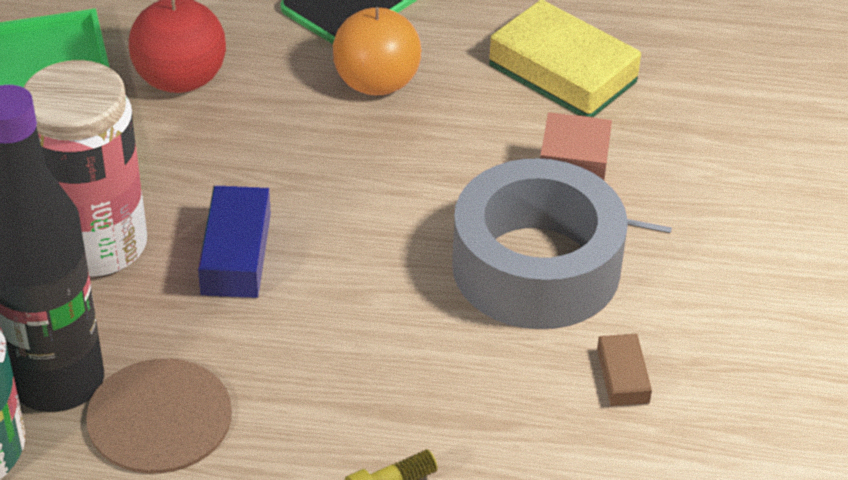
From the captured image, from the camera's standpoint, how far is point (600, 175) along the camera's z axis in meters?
1.236

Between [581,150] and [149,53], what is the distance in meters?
0.325

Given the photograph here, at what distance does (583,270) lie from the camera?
115.0 cm

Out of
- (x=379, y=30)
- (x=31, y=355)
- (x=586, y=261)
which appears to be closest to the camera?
(x=31, y=355)

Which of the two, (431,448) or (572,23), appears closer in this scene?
(431,448)

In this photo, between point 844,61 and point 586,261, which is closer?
point 586,261

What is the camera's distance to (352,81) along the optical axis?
1317 mm

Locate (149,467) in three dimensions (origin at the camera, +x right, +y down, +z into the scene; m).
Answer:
(-0.168, 0.139, 1.085)

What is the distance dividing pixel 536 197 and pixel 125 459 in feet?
1.103

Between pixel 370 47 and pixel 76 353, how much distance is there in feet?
1.127

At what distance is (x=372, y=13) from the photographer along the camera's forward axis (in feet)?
4.319

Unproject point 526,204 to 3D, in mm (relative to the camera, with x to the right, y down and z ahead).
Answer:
(71, -25, 1228)

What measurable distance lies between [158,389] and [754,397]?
38.1 cm

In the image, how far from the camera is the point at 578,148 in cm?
123.7

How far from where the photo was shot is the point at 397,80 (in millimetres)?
1314

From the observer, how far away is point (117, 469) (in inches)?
42.85

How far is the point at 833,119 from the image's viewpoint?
133.5 centimetres
